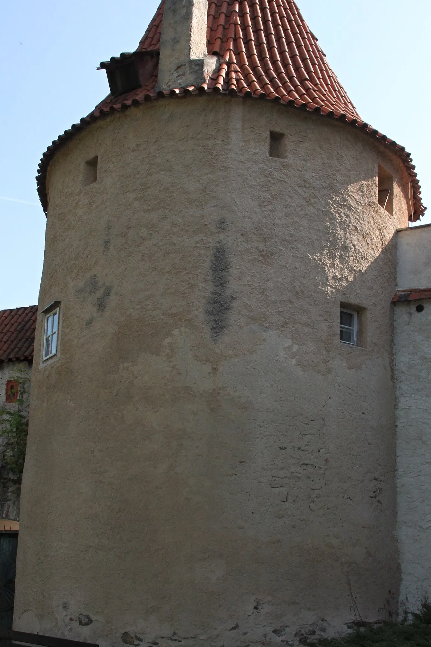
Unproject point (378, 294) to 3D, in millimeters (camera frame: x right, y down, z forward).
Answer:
(2262, -408, 12555)

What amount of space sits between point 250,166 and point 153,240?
159cm

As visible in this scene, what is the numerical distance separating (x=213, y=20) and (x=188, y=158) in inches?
116

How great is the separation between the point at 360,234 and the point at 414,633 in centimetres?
528

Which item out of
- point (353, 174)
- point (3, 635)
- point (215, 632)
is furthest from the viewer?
point (3, 635)

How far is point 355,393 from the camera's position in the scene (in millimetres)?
11765

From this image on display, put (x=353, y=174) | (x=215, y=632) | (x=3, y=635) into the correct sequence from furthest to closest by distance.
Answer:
(x=3, y=635), (x=353, y=174), (x=215, y=632)

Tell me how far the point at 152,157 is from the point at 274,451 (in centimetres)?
412

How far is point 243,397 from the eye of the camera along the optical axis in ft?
35.7

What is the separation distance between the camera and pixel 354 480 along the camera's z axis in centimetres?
1146

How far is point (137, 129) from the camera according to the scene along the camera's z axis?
12.1m

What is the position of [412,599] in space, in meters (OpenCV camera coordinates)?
(2.54, 3.54, 11.78)

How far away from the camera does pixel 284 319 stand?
1131 cm

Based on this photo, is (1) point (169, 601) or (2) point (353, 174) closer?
(1) point (169, 601)

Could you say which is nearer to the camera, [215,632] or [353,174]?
[215,632]

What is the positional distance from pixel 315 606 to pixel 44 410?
14.4ft

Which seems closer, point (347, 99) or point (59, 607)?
point (59, 607)

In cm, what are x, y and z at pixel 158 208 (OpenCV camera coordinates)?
(-73, -148, 1157)

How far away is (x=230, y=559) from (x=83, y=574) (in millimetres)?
1848

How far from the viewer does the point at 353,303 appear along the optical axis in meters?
12.1

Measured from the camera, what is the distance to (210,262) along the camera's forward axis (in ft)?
36.8

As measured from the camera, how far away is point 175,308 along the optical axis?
1114cm

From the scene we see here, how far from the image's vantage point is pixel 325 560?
10910 millimetres
